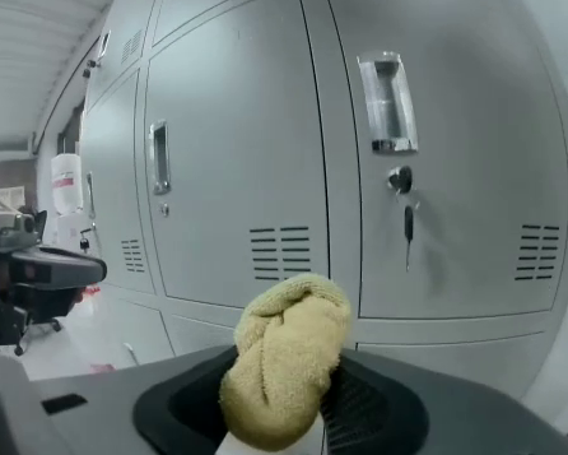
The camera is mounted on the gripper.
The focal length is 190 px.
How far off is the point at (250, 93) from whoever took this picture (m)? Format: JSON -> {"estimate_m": 0.199}
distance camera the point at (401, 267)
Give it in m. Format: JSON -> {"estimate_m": 0.165}
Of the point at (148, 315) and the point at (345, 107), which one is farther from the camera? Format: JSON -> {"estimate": "point at (148, 315)"}
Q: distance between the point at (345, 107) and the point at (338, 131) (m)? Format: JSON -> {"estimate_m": 0.026}
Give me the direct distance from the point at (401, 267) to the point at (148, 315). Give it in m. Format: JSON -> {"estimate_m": 0.429}
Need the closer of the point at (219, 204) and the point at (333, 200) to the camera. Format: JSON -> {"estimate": "point at (333, 200)"}
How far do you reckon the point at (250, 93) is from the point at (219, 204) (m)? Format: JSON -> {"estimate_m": 0.132}
